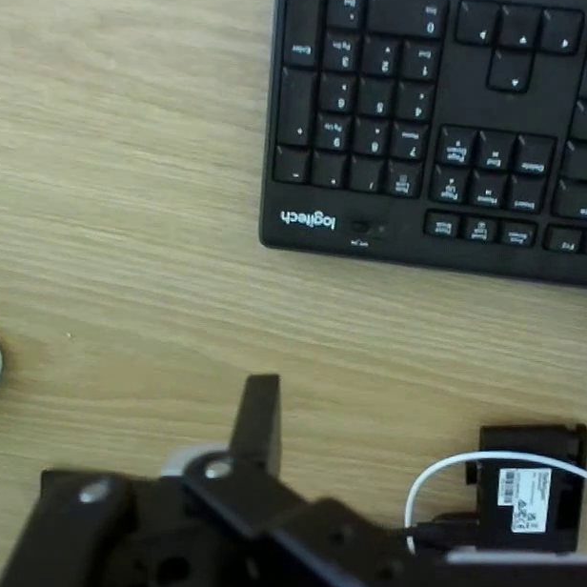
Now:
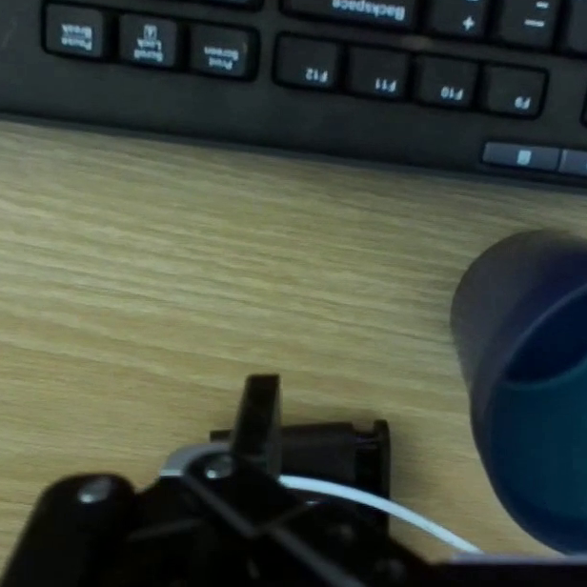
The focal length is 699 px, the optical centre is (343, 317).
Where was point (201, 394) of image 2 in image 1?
[474, 404]
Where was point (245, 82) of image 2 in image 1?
[527, 248]
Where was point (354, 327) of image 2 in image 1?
[568, 370]
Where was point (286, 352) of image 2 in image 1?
[528, 382]
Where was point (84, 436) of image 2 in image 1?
[403, 425]
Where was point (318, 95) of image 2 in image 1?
[567, 255]
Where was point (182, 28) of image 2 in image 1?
[498, 223]
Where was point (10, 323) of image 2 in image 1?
[372, 362]
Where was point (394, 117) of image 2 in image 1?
out of view
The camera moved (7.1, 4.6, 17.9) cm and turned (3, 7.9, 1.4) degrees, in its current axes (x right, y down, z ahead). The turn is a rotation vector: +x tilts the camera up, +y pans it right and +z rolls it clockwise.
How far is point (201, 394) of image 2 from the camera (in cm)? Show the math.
Match in image 1: (474, 404)
Lens distortion: small
With the camera's turn undone = (474, 404) rotated by (-3, -7.9, -1.4) degrees = (379, 438)
Parallax in x = 379 - 201 = 178 px
Pixels from centre = 379 - 343 = 36 px
Depth = (focal length * move right - pixels from centre * move ahead) / parallax = (699 * 7.1 - 36 * 17.9) / 178 = (4962.9 - 644.4) / 178 = 4318.5 / 178 = 24.3 cm
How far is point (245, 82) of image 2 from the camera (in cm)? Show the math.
Match in image 1: (527, 248)
Lens distortion: small
With the camera's turn undone = (527, 248) rotated by (-3, -7.9, -1.4) degrees = (425, 283)
Parallax in y = 283 - 82 = 201 px
Pixels from centre = 283 - 317 = -34 px
Depth = (focal length * move down - pixels from centre * move ahead) / parallax = (699 * 4.6 - (-34) * 17.9) / 201 = (3215.4 - (-608.6)) / 201 = 3824 / 201 = 19.0 cm
